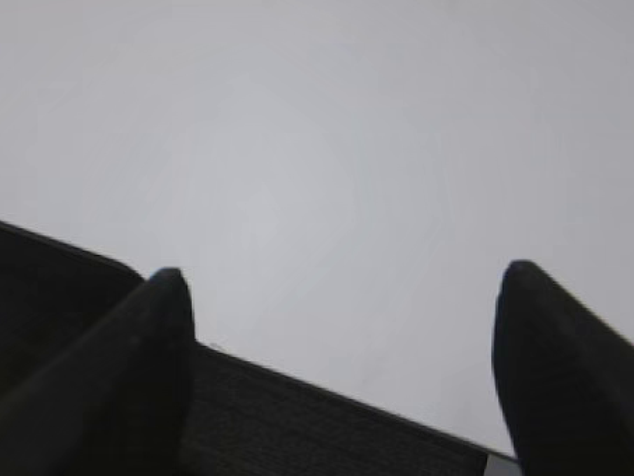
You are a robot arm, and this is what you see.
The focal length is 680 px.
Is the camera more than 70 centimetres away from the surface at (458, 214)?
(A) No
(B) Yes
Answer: (A) No
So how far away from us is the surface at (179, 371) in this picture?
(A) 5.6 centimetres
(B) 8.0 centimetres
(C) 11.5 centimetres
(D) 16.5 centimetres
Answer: (C) 11.5 centimetres
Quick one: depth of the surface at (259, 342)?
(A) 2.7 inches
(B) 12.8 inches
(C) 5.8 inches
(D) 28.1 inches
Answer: (B) 12.8 inches
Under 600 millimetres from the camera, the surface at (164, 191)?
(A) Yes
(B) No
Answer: (A) Yes
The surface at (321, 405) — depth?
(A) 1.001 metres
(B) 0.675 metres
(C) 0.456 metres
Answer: (A) 1.001 metres
